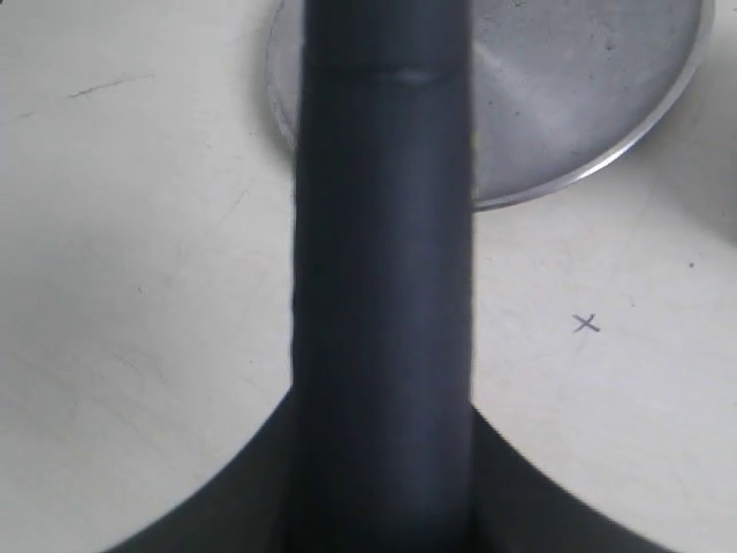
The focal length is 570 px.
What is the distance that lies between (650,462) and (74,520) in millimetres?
239

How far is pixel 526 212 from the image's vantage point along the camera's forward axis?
238 millimetres

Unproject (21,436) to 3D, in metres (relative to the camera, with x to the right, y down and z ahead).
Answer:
(-0.169, 0.089, 0.281)

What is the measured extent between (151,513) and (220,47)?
0.249 m

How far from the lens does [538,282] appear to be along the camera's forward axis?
0.226 meters

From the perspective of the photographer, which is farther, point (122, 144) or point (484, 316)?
point (122, 144)

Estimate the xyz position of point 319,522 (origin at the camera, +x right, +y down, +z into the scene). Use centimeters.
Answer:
(-0.5, 3.1, 6.6)

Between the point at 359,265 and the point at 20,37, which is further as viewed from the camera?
the point at 20,37

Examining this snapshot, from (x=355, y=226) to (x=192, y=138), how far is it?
0.279m

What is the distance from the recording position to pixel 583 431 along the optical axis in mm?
202

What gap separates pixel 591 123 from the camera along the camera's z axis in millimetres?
237

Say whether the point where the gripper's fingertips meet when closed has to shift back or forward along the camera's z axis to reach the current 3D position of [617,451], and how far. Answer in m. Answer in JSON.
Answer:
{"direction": "forward", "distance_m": 0.076}

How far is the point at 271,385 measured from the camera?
0.247 m

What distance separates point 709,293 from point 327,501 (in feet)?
0.620

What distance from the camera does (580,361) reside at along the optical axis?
0.689 ft

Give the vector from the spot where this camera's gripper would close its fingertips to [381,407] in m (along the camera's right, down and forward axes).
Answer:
(0.000, -0.017, -0.057)

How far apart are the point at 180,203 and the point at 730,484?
0.266m

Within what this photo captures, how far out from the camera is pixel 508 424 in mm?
210

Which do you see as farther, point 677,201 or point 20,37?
point 20,37

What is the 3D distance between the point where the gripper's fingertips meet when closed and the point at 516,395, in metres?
0.109

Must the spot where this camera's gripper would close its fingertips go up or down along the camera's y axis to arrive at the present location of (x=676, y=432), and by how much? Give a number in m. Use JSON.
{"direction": "down", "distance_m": 0.026}

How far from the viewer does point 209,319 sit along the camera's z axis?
0.885 feet

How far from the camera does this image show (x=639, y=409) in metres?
0.199

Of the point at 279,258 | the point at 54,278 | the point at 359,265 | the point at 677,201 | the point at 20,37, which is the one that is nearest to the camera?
the point at 359,265

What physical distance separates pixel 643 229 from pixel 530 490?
0.569 feet

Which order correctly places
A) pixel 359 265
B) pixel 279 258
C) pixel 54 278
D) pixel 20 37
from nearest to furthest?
pixel 359 265
pixel 279 258
pixel 54 278
pixel 20 37

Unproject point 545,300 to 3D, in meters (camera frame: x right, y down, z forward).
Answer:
(0.070, 0.018, 0.222)
